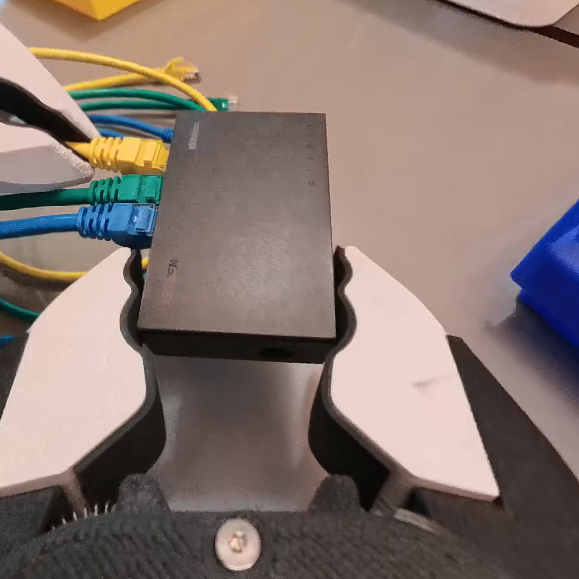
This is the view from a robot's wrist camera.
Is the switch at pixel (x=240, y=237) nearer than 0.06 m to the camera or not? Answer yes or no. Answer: no
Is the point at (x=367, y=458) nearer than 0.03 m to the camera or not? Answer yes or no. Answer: no
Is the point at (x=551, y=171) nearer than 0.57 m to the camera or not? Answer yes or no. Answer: yes
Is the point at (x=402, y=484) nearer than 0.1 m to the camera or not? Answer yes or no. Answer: yes
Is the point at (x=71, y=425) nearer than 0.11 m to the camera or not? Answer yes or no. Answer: yes
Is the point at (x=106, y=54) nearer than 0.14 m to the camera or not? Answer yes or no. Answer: no
